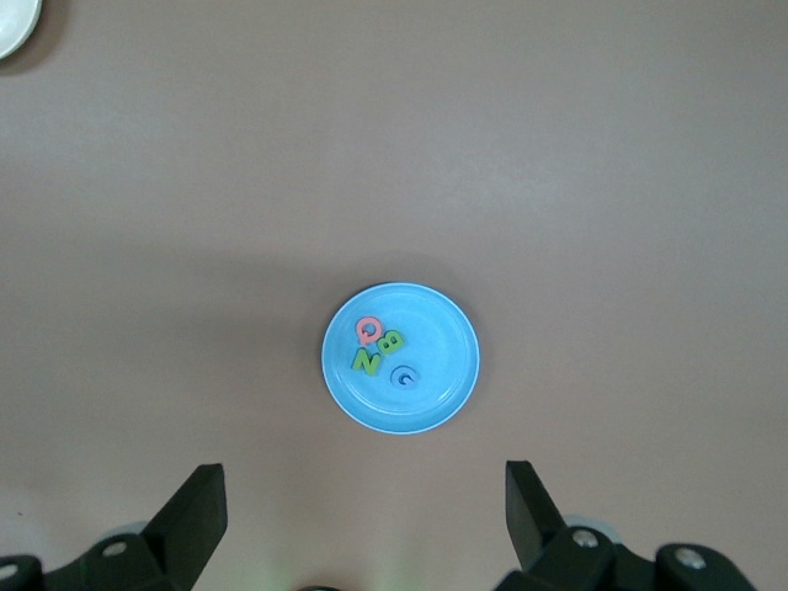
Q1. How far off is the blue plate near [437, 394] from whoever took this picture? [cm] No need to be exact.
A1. 62 cm

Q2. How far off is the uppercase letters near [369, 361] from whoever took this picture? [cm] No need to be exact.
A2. 61 cm

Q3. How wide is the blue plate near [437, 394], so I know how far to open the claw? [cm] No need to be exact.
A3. 20 cm

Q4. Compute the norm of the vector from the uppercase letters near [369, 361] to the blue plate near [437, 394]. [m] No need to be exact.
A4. 0.10 m

